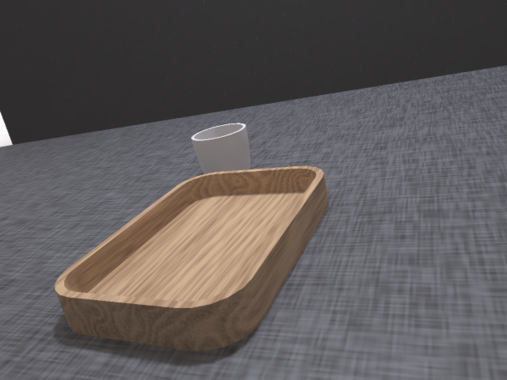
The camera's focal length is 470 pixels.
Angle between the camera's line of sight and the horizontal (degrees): 20
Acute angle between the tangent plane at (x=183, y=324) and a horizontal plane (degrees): 90
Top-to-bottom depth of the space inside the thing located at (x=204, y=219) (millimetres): 23
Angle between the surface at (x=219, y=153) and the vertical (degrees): 4
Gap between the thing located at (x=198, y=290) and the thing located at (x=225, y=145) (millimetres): 54
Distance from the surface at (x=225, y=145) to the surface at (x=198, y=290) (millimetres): 243
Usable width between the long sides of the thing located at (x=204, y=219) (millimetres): 134
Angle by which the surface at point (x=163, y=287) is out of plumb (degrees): 90
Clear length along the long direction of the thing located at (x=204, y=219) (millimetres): 209
